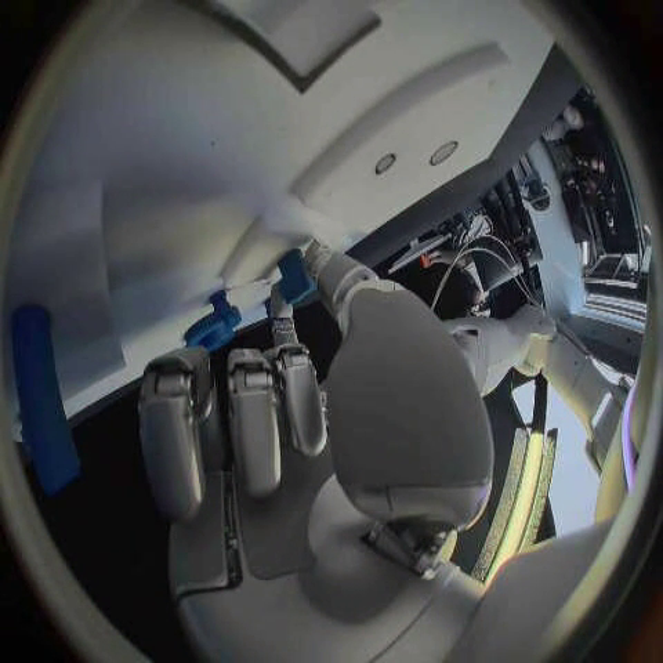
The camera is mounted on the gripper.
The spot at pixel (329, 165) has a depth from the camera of 67 mm.
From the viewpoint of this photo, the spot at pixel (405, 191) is 127 mm away.
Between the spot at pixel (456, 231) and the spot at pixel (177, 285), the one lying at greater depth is the spot at pixel (456, 231).
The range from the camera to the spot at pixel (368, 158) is 69 mm.
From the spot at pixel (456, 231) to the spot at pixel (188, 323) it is 1643 mm.
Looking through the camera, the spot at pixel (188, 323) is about 138 mm away.
